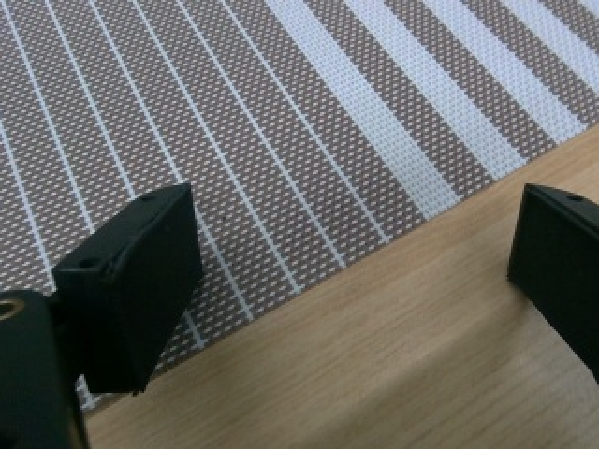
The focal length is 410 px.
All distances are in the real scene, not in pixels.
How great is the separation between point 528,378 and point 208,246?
0.273 feet

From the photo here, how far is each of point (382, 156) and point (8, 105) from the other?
11.3 cm

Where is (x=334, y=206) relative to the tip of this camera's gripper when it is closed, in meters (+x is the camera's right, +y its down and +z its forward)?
(-0.004, 0.000, 0.001)

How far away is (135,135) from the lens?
12.1 cm

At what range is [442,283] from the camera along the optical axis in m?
0.098

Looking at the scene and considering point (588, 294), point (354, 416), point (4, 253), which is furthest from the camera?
point (4, 253)

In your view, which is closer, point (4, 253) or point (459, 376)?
point (459, 376)

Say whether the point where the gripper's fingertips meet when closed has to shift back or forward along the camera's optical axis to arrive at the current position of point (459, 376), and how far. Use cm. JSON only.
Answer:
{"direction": "back", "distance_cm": 1.7}

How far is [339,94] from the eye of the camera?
0.121 metres

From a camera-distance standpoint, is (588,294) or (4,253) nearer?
(588,294)

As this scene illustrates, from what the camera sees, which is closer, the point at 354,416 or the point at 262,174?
the point at 354,416

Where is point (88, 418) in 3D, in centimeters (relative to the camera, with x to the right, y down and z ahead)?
(-4.6, 4.3, 9.3)

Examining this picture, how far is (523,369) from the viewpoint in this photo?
0.089m

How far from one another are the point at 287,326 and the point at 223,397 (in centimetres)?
2.1

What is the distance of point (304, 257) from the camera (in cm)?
10.3

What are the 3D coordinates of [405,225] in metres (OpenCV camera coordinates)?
(0.028, 0.000, 0.104)

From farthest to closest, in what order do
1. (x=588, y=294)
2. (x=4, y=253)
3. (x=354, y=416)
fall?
1. (x=4, y=253)
2. (x=354, y=416)
3. (x=588, y=294)

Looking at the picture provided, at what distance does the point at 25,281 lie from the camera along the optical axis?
10.7 centimetres

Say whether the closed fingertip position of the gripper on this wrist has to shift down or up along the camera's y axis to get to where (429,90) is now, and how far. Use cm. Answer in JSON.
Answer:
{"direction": "up", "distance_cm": 3.6}

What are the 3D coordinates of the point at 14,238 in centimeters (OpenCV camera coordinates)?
(-7.4, 0.4, 11.2)

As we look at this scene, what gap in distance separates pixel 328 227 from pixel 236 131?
4.0 cm

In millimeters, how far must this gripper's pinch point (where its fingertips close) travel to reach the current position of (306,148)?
22

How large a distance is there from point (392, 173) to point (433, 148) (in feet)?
0.047

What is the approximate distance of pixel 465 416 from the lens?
3.42 inches

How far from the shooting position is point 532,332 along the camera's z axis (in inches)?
3.63

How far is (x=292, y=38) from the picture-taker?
131 mm

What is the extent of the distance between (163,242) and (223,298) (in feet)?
0.090
